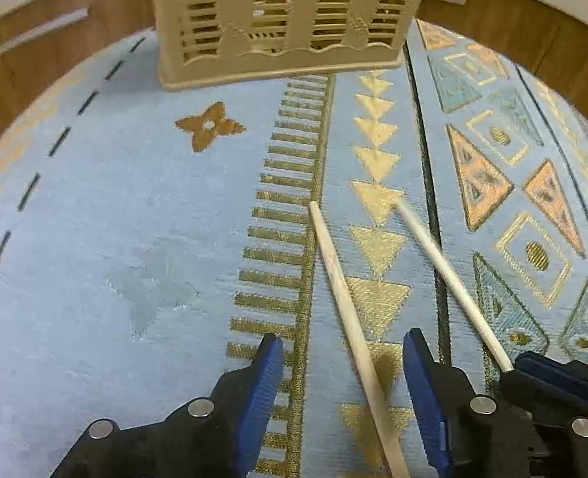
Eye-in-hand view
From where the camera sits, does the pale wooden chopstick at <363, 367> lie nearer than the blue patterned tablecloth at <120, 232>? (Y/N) Y.
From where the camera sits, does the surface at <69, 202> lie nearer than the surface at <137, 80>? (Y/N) Y.
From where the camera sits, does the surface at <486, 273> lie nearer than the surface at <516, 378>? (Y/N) N.
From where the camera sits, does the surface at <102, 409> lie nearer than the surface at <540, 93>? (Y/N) Y.
